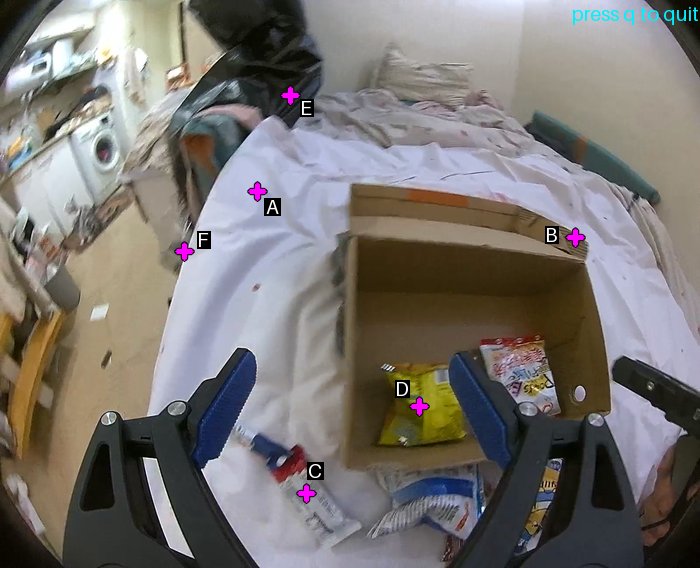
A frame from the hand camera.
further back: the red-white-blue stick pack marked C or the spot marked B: spot marked B
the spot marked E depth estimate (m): 0.560
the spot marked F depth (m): 0.568
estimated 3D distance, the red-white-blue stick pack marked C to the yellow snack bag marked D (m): 0.129
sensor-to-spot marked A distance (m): 0.412
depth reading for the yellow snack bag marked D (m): 0.209
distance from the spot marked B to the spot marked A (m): 0.480
